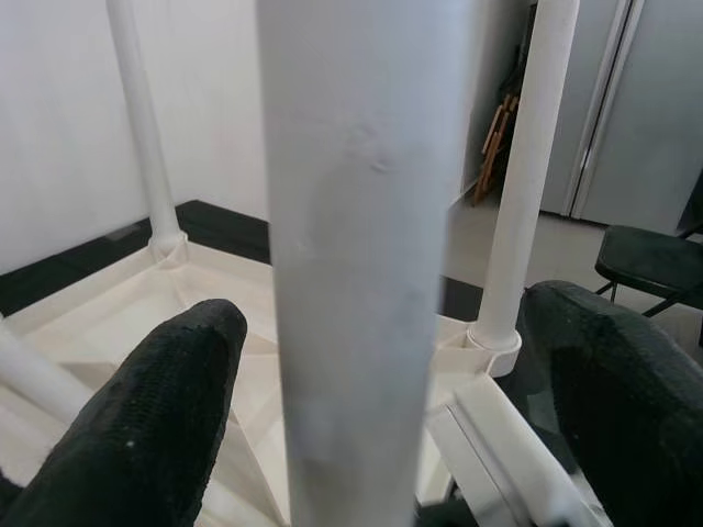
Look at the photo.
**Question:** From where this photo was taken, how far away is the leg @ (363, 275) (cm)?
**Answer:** Approx. 7.1cm

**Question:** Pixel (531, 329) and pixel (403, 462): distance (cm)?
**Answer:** Approx. 3.9cm

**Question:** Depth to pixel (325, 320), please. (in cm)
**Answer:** Approx. 7.5cm

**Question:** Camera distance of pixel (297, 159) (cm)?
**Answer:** Approx. 6.7cm

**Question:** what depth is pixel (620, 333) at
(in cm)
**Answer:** Approx. 7.1cm

